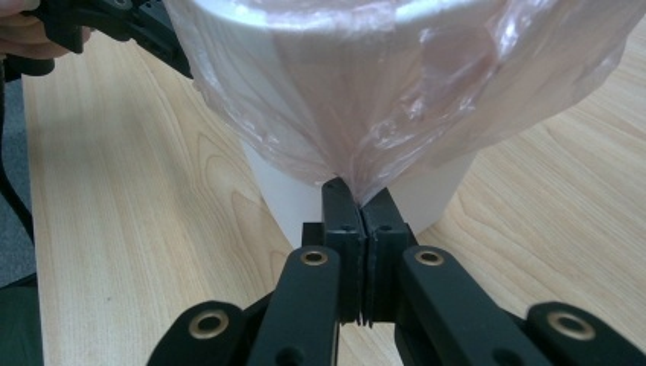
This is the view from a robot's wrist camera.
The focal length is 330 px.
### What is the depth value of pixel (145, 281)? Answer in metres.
approximately 0.199 metres

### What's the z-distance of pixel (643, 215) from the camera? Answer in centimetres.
approximately 20.9 centimetres

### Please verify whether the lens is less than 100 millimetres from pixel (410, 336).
yes

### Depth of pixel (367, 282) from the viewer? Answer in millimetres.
approximately 80 millimetres

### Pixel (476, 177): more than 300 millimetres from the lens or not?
no

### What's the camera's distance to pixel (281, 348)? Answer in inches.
approximately 1.8 inches

